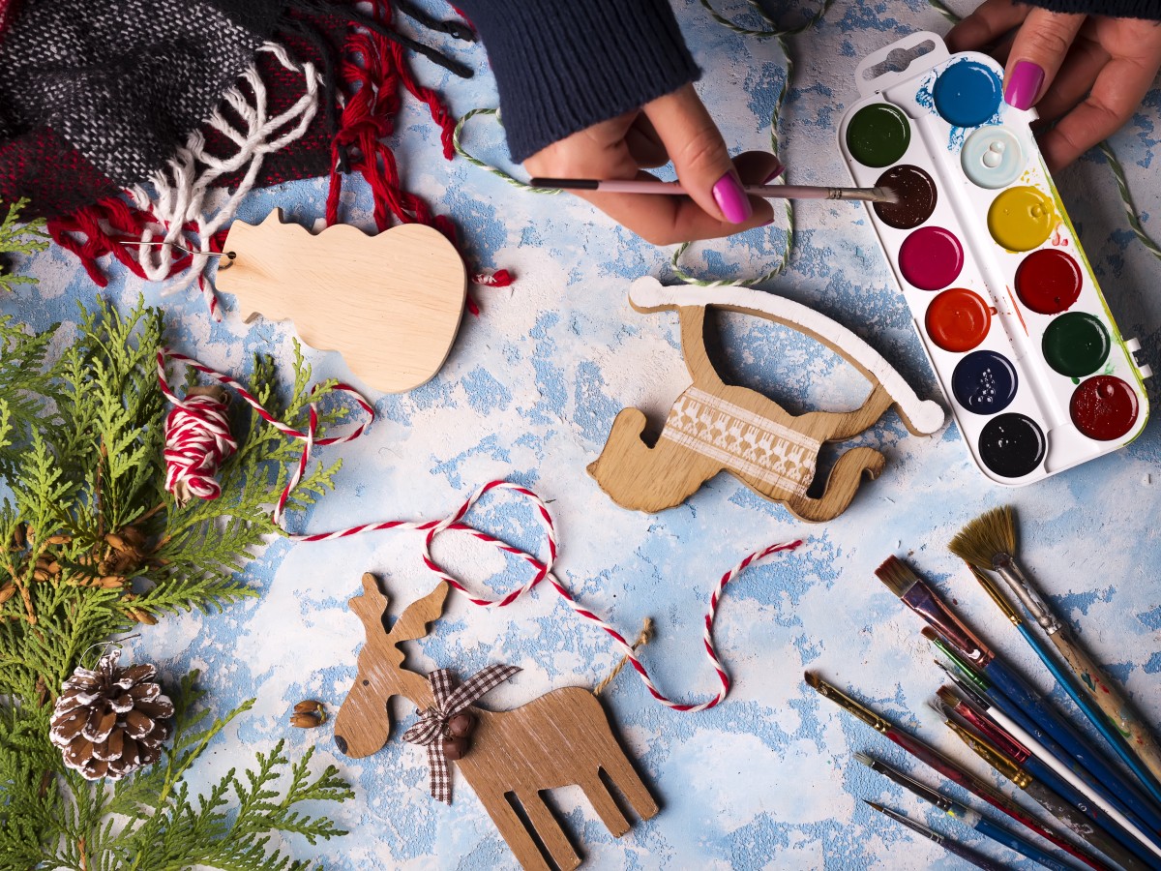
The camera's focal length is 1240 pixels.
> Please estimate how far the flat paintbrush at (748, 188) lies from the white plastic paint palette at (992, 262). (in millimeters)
113
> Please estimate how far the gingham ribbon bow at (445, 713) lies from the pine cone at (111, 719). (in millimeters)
148
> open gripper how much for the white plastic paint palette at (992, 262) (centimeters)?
7.6
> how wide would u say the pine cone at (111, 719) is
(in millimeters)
54
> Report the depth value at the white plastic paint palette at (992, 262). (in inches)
20.8
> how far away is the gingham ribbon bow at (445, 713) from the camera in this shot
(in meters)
0.550
